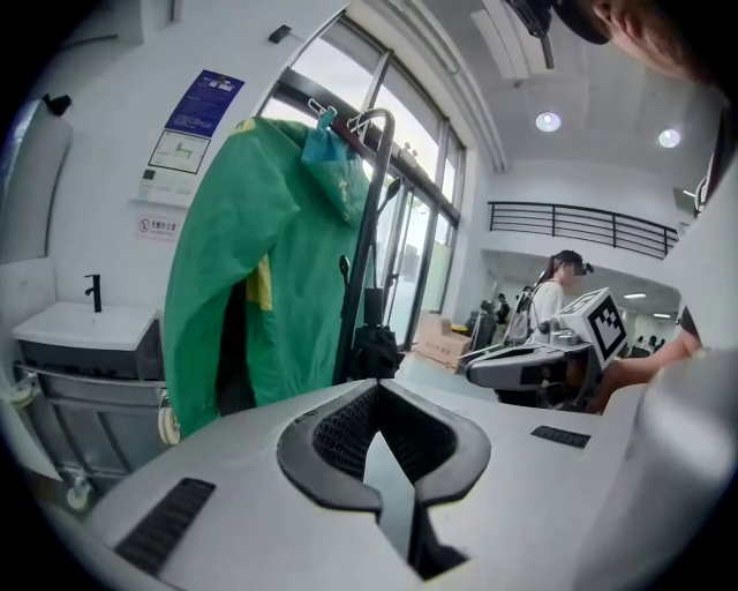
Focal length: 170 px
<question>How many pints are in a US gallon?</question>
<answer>There are 8 US pints in a US gallon.</answer>
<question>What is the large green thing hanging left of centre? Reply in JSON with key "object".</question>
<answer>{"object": "jacket"}</answer>
<question>What is the distance between the camera and the spot at pixel (x=444, y=405)? Reply in plain English.</question>
<answer>Around 70 millimeters.</answer>
<question>Say whether the spot at pixel (x=437, y=378) sits closer to the lens than the point @ (x=373, y=345) does.</question>
<answer>no</answer>
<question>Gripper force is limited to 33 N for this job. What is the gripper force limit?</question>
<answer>The gripper force limit is 33 N.</answer>
<question>From where this photo was taken, how far away is the spot at pixel (x=491, y=192)? Reply in plain English.</question>
<answer>About 3639 millimeters from the camera.</answer>
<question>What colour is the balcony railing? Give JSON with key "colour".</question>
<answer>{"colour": "black"}</answer>
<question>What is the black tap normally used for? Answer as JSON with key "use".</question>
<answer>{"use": "running water into the sink"}</answer>
